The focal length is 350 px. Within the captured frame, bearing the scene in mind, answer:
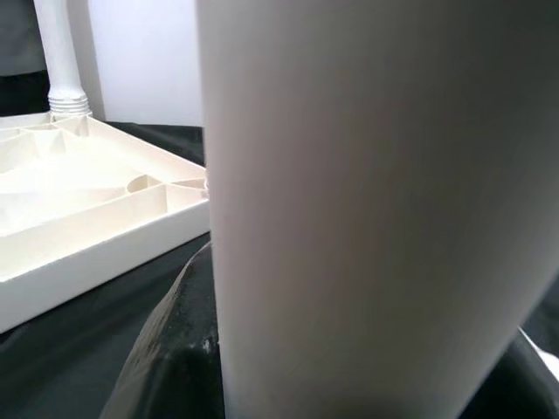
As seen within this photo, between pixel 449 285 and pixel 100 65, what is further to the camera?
pixel 100 65

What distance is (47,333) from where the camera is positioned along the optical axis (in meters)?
0.21

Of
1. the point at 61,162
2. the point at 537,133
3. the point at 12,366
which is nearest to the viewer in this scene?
the point at 537,133

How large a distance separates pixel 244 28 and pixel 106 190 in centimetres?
35.9

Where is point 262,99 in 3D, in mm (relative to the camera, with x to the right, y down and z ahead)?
(-3, -14, 48)

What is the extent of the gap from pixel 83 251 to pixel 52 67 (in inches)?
14.00

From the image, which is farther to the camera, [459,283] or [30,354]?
[30,354]

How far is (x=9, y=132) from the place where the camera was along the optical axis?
0.44 meters

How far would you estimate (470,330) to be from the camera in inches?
2.34

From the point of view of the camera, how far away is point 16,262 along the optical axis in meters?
0.26

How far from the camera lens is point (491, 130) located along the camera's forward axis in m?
0.04

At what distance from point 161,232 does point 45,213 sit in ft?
0.43

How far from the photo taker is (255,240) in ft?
0.18

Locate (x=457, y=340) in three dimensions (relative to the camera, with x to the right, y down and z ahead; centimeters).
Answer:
(3.0, 2.4, 6.0)

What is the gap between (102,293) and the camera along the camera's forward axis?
24.8 centimetres

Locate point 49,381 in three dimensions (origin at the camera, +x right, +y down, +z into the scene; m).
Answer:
(-0.124, 0.096, 0.186)

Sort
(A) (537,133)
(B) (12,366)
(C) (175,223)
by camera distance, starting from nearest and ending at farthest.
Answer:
(A) (537,133)
(B) (12,366)
(C) (175,223)

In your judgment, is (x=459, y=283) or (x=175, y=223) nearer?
(x=459, y=283)

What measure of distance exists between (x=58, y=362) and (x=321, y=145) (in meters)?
0.22

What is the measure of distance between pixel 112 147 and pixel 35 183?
0.10m

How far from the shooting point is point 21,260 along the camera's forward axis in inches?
10.38

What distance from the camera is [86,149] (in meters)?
0.45

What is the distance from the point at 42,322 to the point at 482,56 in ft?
0.88
